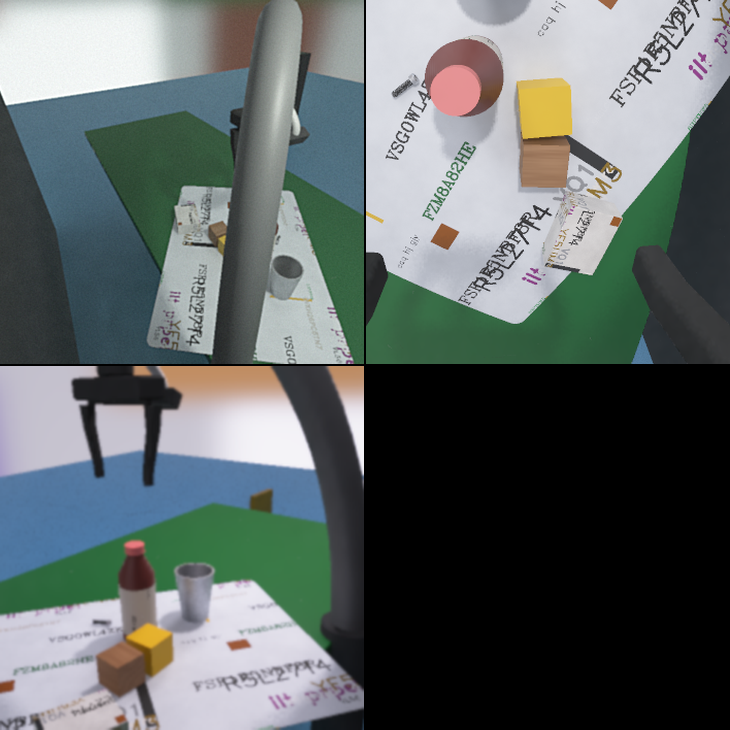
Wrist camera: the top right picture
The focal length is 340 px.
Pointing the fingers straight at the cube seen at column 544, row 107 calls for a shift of 3.6 centimetres to the right and 0.3 centimetres up.
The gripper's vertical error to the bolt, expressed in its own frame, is 2.3 centimetres up.
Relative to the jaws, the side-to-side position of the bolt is 10.6 centimetres to the left.
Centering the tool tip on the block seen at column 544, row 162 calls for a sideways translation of 3.8 centimetres to the right.
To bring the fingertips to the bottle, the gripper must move 2.7 centimetres to the left, 4.6 centimetres up and 10.9 centimetres forward.
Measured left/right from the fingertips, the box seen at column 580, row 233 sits 8.8 centimetres to the right.
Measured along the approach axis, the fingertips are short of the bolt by 26.1 centimetres.
